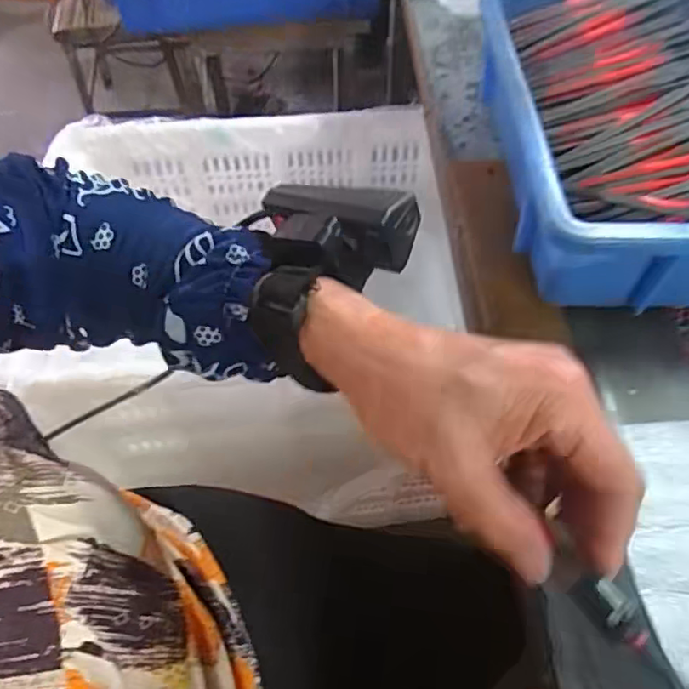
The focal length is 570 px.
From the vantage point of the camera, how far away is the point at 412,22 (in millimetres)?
591

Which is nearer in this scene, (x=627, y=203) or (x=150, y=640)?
(x=150, y=640)

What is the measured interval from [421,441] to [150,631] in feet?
0.55

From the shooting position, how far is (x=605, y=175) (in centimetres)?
32.4

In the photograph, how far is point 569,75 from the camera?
1.236ft

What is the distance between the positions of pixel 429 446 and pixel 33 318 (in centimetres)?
21.6

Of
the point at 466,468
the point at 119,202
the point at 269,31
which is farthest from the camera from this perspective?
the point at 269,31

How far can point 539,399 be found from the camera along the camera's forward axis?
19.1 cm

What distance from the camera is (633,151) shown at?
324 millimetres

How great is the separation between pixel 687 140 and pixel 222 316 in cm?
27.2

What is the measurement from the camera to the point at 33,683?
0.655 ft

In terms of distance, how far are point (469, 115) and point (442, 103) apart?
3.3 centimetres

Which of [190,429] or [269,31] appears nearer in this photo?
[190,429]

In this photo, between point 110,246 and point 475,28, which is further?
point 475,28

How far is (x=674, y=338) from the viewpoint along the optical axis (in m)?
0.34

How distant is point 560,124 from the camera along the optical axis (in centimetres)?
36.0

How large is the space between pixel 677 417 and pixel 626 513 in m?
0.14

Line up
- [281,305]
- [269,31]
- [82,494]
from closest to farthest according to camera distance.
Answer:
[281,305], [82,494], [269,31]

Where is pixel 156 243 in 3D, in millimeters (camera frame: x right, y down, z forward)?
(-94, -51, 290)

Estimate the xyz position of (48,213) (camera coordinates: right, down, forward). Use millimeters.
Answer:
(-146, -65, 286)

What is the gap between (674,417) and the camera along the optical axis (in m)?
0.31

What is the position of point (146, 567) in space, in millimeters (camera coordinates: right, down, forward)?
(-101, 115, 301)

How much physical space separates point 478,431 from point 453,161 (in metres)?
0.31
